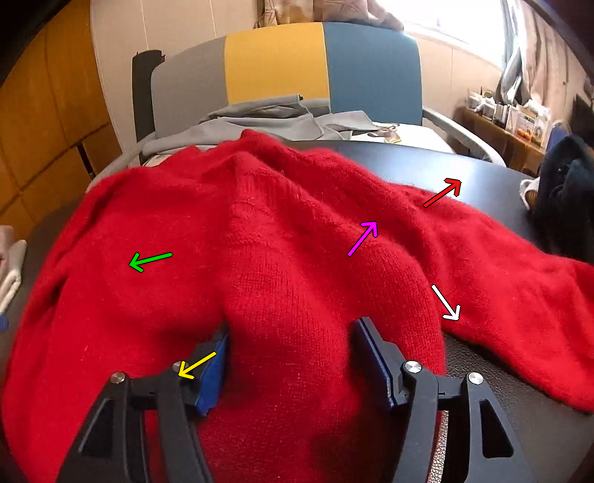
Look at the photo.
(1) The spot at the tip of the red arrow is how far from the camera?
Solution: 244 millimeters
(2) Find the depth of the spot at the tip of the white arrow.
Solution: 115 millimeters
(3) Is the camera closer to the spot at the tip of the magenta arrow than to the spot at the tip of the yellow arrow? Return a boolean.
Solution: False
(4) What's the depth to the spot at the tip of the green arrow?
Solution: 156 millimeters
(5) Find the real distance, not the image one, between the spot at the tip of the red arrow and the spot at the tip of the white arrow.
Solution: 229 millimeters
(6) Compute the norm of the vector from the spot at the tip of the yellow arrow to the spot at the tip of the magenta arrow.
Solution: 147 millimeters
